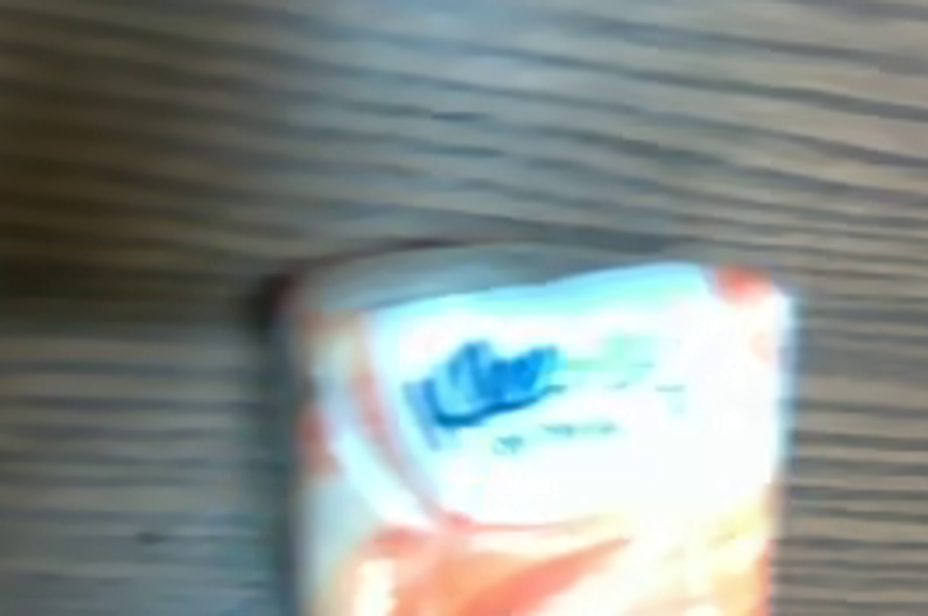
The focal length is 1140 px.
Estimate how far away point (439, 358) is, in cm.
12.8
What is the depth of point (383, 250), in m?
0.135
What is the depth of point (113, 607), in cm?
14.2
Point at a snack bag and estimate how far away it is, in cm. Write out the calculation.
Location: (544, 386)
Opposite edges: (303, 589), (769, 574)
Apparent size = √((769 - 303)² + (589 - 574)²) = 466 px
True size ≈ 5.7 cm
Depth = focal length × true size / apparent size = 1140 × 5.7 / 466 = 13.9 cm
